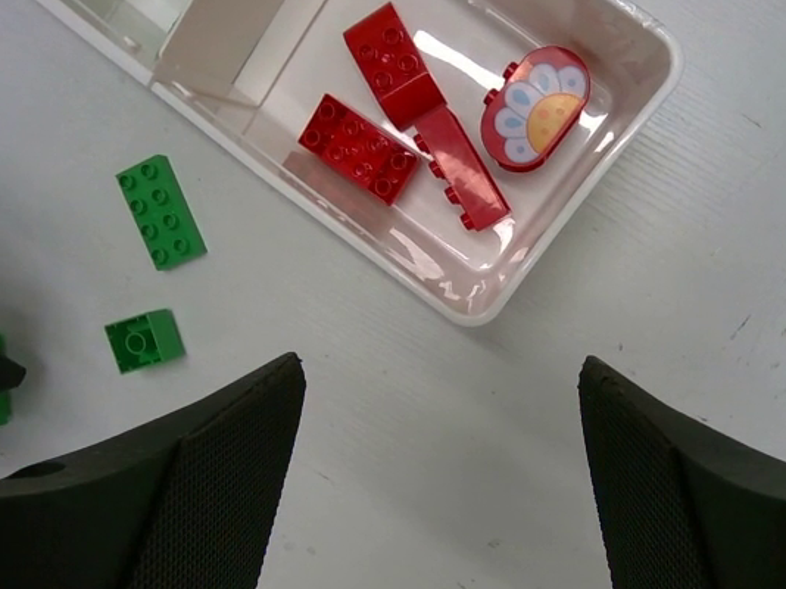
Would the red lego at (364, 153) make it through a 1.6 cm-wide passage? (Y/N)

N.

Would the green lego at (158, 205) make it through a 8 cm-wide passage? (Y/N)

Y.

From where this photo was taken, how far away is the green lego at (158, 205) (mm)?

347 mm.

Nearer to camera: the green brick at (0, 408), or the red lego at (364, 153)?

The red lego.

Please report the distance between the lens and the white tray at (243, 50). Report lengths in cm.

32 cm.

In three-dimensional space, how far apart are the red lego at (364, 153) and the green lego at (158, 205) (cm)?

14 cm.

